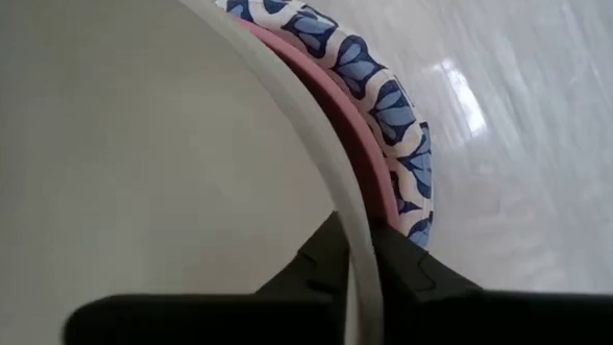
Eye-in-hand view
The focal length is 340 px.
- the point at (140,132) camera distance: 12 centimetres
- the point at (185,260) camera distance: 13 centimetres
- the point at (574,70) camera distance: 17 centimetres
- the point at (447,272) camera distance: 7 centimetres
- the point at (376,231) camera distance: 9 centimetres
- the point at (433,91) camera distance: 19 centimetres
